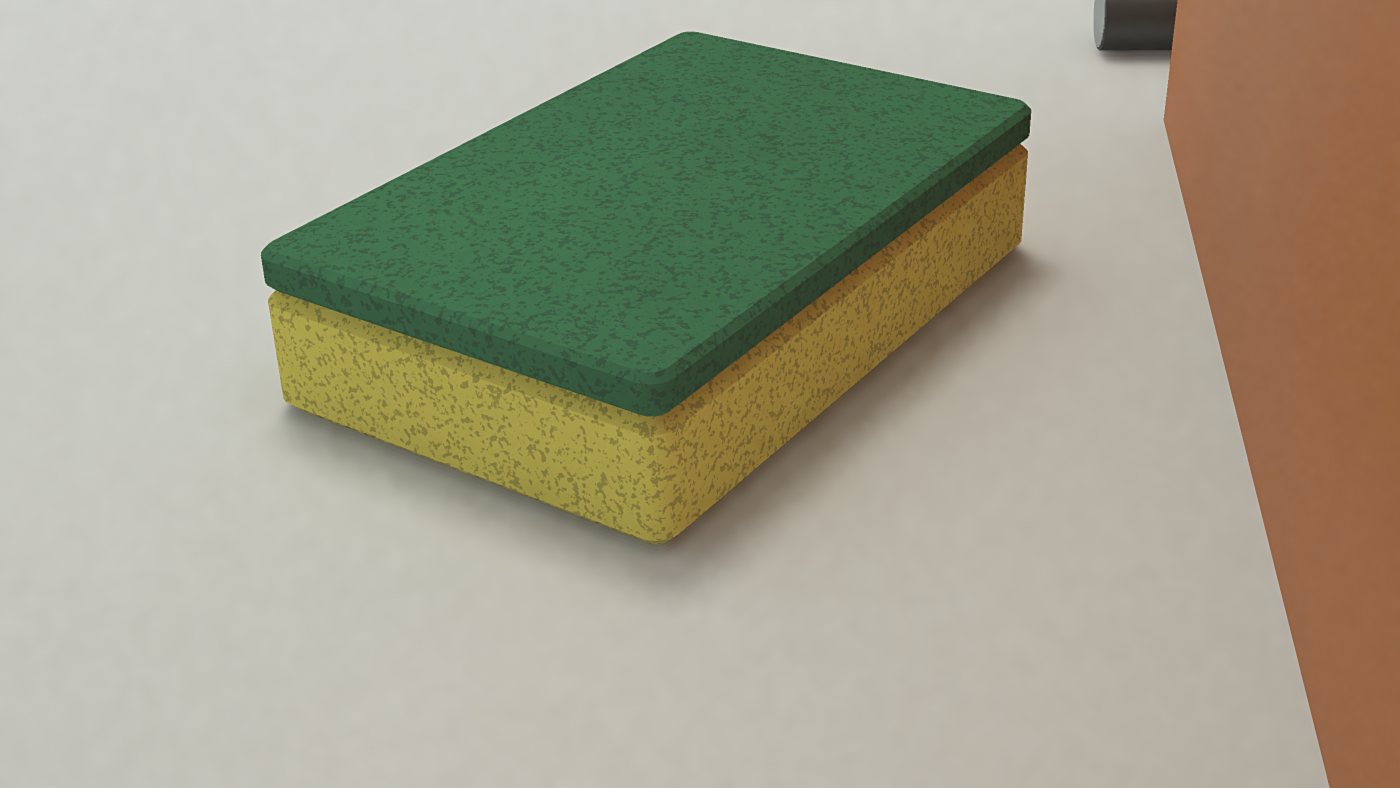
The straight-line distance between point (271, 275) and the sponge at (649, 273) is 5.1 cm.
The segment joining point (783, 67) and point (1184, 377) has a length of 8.4 cm.
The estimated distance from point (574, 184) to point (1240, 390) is 9.6 cm.
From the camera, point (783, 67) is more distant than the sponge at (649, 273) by 6.3 cm.
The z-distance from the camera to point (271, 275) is 24.2 cm.
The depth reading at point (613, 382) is 21.4 cm.
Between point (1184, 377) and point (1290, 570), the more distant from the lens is point (1184, 377).
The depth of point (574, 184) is 25.8 cm.
